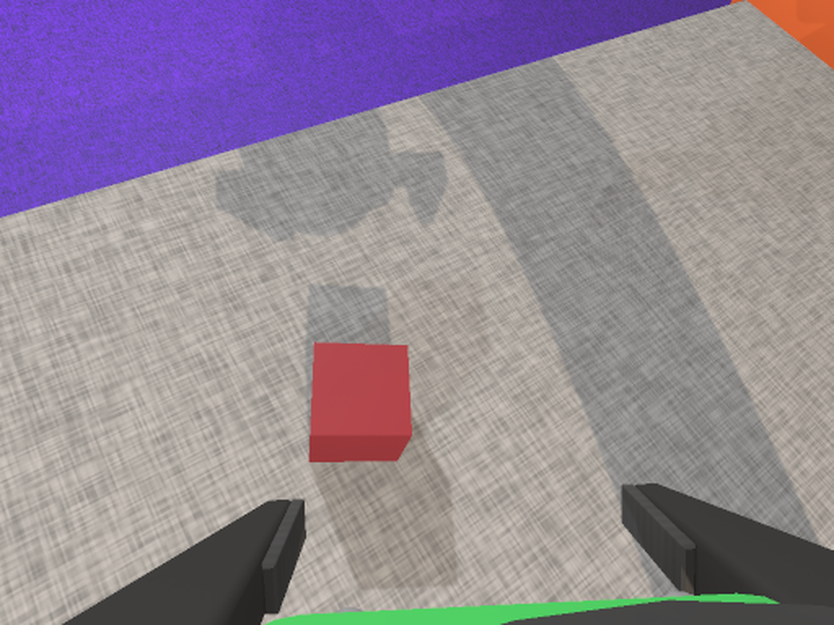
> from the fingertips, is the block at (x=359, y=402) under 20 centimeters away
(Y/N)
Y
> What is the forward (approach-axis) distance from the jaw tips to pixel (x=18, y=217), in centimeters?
16.3 centimeters
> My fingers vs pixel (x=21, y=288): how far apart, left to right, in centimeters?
18.2 centimeters to the left
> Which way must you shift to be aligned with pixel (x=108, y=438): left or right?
left
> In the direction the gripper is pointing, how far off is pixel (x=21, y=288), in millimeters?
143 millimeters
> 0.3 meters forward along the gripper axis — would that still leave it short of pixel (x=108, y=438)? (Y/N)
N
